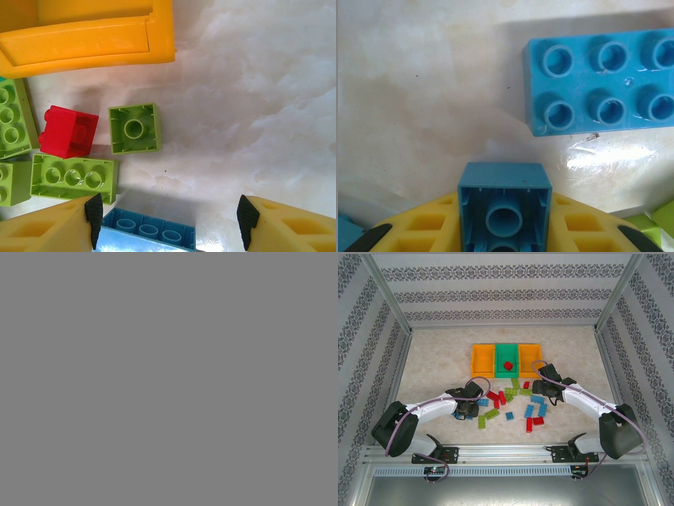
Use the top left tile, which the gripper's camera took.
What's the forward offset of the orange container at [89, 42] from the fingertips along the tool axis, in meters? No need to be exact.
The orange container at [89, 42] is 0.07 meters ahead.

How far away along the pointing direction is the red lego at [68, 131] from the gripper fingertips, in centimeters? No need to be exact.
Around 5 centimeters forward.

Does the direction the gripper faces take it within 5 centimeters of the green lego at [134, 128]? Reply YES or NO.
YES

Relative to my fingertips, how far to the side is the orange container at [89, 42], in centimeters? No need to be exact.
5 centimeters left, roughly.

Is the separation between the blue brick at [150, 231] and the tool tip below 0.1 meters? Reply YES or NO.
YES

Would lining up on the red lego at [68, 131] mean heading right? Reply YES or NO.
NO

